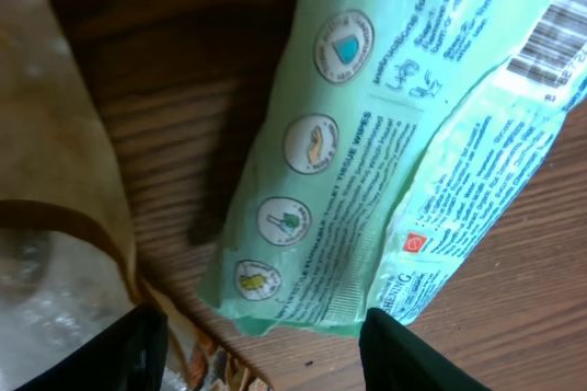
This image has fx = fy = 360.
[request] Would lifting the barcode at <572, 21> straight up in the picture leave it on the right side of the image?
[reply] Yes
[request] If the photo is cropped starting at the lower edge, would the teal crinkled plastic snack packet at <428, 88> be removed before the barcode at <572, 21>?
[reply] Yes
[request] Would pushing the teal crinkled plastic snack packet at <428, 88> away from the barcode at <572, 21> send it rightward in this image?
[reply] No
